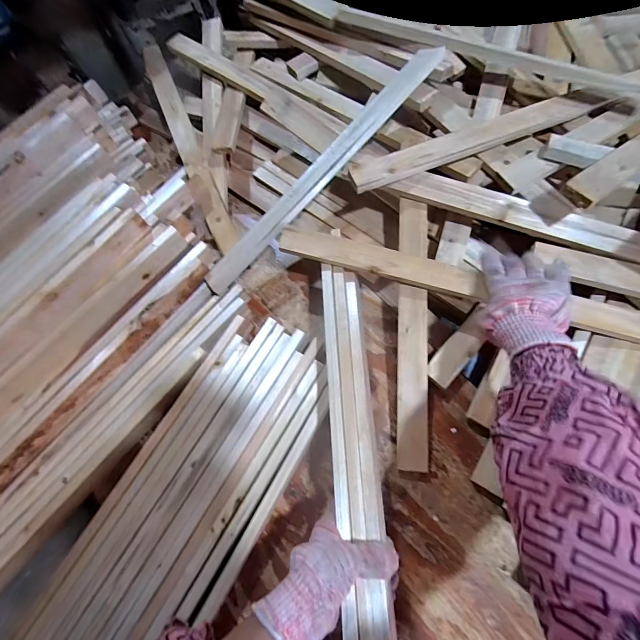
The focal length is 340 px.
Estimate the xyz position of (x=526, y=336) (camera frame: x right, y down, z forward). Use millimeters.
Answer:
(215, 17, 353)

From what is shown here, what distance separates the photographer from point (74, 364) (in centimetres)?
47.6

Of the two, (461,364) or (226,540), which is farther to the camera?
(461,364)

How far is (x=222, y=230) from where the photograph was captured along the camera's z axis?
58.3 centimetres

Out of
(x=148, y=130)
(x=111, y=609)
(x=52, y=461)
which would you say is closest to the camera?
(x=111, y=609)

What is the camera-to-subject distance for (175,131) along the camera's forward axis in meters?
0.634

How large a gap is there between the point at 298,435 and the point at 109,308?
322 mm

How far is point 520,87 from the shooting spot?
1.819 ft

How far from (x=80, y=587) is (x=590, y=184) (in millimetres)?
781

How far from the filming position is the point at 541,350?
332 millimetres

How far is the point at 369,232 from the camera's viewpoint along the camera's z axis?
0.563 m

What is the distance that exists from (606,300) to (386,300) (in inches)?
11.80

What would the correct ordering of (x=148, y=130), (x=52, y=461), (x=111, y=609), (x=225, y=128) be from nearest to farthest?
(x=111, y=609) < (x=52, y=461) < (x=225, y=128) < (x=148, y=130)

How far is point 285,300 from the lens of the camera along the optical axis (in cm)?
56.7

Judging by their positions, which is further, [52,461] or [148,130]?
[148,130]

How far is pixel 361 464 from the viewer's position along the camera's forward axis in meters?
0.382

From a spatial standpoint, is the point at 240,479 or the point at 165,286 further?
the point at 165,286

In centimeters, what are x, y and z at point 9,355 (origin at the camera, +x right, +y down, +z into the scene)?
(-39.0, 4.4, 42.6)

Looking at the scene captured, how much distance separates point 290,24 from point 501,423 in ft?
2.538

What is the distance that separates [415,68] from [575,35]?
0.354 meters

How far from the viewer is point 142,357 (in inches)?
20.19

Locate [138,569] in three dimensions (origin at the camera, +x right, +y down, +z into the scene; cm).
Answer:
(-22.0, 30.3, 41.2)

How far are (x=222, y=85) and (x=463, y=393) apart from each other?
0.709m
